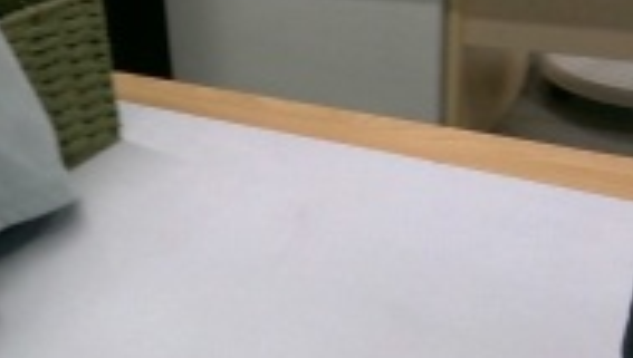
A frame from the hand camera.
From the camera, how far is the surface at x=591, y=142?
Roughly 1757 mm

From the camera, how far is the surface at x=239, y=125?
Roughly 559 mm

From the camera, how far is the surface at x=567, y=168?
Roughly 497 mm

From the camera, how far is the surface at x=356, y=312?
Roughly 356 mm

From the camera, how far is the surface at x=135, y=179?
Roughly 491 mm

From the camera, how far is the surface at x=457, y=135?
Roughly 559 mm

